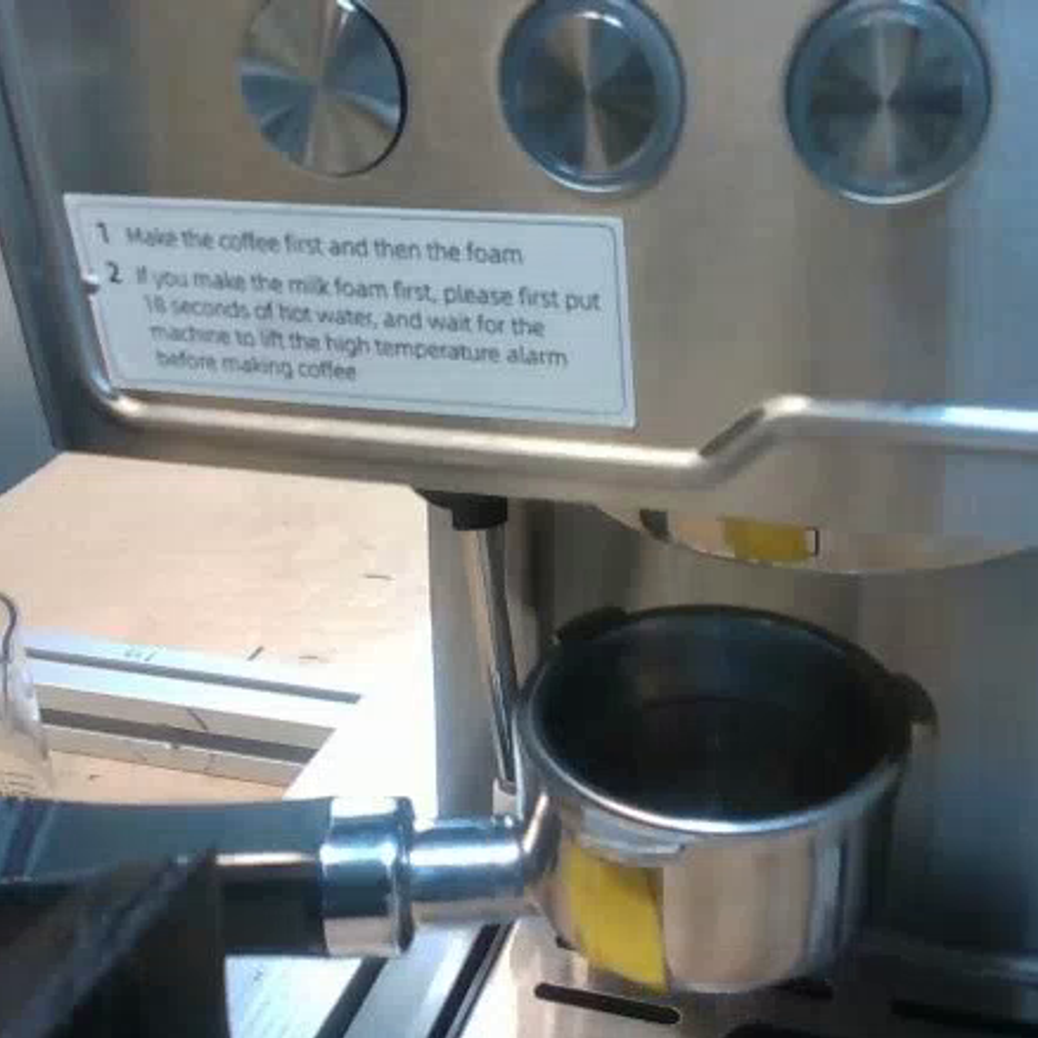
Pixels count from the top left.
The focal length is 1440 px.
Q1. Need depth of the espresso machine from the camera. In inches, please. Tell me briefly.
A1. The camera depth at the espresso machine is 6.4 inches.

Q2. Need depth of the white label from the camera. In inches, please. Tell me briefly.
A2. The camera depth at the white label is 6.7 inches.

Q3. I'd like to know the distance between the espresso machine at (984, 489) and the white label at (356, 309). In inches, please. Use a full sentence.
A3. The 3D distance between the espresso machine and the white label comes to 3.0 inches.

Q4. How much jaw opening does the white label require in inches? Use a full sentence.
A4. To grasp the white label, the gripper must open about 1.0 inches.

